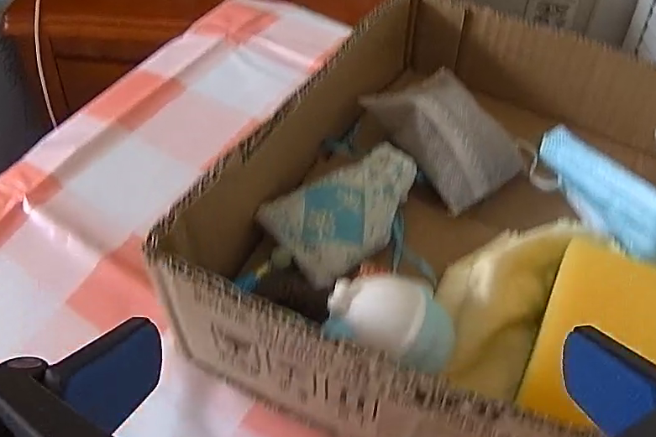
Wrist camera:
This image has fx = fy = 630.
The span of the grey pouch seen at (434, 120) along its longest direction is seven centimetres.
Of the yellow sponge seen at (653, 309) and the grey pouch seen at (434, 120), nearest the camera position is the yellow sponge.
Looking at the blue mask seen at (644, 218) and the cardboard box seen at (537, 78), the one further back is the cardboard box.
